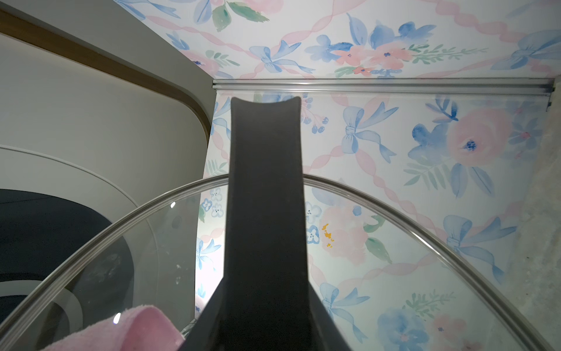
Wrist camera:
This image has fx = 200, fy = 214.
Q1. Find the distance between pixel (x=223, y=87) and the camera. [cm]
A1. Approximately 79.8 centimetres

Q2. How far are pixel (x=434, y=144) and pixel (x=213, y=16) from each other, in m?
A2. Approximately 0.669 metres

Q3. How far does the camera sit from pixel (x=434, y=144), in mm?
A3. Approximately 565 millimetres

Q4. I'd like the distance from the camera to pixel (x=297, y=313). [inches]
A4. Approximately 2.8 inches

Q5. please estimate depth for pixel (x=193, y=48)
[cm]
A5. Approximately 61.3 centimetres

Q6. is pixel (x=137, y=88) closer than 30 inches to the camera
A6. No

